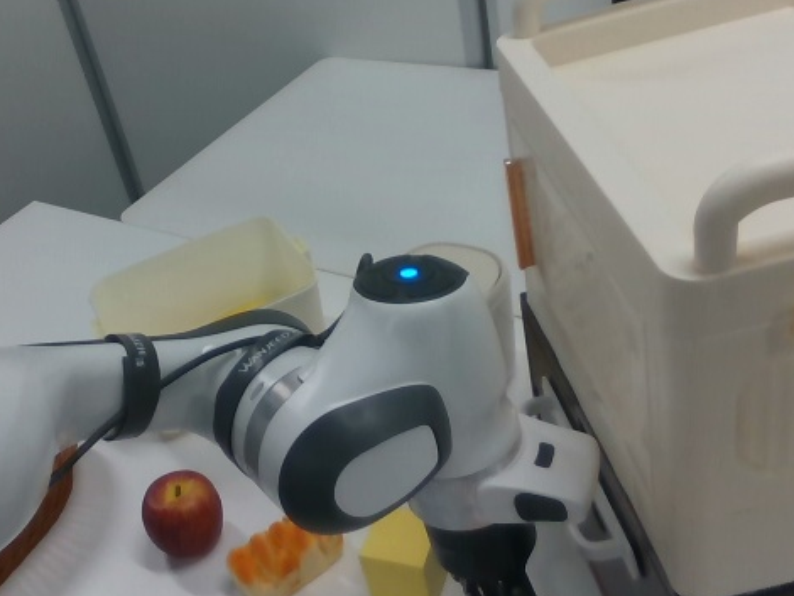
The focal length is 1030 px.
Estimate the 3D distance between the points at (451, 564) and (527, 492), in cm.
9.7
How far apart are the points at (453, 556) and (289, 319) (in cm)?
19.5
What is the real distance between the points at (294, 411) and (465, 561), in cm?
19.3
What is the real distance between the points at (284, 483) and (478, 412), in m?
0.13
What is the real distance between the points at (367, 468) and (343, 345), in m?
0.07
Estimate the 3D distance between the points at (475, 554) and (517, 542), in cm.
3.0
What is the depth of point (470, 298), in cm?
60.8
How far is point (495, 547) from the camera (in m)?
0.68
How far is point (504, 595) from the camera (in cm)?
70.4
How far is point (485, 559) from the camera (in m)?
0.69
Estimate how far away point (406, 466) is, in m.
0.59
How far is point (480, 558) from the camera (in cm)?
68.7
